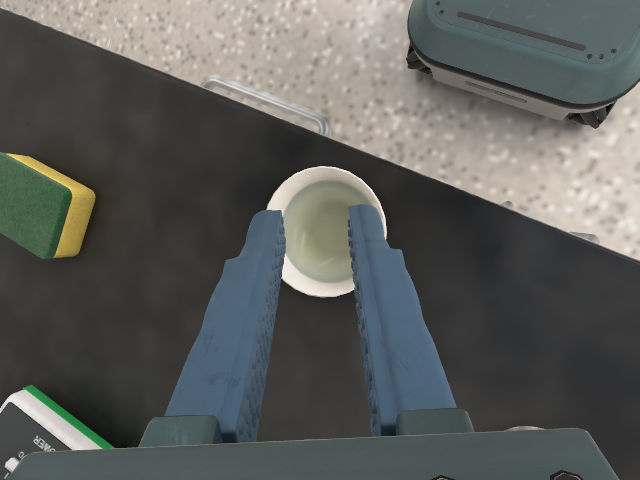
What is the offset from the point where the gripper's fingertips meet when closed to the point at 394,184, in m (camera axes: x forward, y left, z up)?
(0.123, -0.052, 0.033)

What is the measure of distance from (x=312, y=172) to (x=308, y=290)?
0.077 meters

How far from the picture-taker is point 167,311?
1.175ft

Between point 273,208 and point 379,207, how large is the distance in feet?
0.240

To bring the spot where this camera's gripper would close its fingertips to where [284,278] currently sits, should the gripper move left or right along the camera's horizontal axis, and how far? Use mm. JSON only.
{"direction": "left", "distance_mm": 22}

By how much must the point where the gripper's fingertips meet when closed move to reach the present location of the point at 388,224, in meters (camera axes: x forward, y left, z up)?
(0.125, -0.048, 0.005)

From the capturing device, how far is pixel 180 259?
0.351 meters

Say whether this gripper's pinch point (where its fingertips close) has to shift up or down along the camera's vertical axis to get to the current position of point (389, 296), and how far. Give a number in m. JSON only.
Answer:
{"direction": "down", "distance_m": 0.019}

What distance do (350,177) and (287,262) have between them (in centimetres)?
7.4

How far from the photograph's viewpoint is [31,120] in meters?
0.400

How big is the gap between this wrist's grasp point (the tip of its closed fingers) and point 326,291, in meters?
0.117

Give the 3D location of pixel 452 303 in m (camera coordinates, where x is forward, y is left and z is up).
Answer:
(0.282, -0.087, -0.042)

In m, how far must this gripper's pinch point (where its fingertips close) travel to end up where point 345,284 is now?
0.118

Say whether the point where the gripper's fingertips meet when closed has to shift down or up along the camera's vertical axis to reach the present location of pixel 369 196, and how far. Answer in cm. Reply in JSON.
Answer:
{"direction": "up", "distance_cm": 2.2}

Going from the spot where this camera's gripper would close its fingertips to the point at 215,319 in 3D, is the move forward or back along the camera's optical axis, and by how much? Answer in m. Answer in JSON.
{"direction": "back", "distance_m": 0.064}

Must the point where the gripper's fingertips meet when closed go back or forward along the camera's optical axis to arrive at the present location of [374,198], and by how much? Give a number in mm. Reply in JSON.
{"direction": "forward", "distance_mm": 93}

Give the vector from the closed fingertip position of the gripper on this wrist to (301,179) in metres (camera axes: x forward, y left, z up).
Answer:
(0.114, 0.011, 0.035)

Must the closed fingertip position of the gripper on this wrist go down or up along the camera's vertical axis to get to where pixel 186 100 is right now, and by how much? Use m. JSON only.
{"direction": "up", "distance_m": 0.107}

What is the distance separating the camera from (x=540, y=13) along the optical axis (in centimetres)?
80.3

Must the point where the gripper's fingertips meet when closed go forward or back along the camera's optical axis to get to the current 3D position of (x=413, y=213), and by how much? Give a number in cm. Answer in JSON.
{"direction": "forward", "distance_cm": 11.9}
